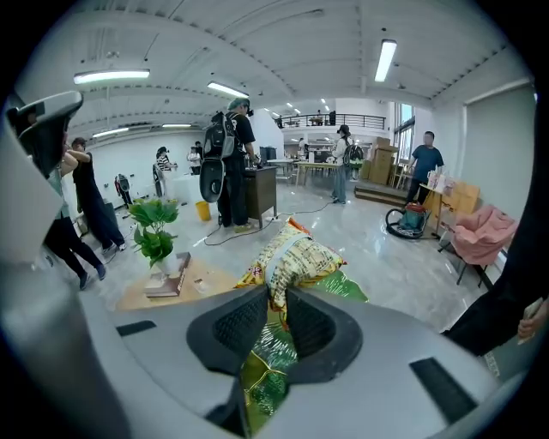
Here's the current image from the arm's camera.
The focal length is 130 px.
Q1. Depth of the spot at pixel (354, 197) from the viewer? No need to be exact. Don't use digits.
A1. ten feet

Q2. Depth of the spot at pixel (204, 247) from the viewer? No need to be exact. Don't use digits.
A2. five feet

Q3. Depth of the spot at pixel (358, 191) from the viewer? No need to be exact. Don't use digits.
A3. ten feet

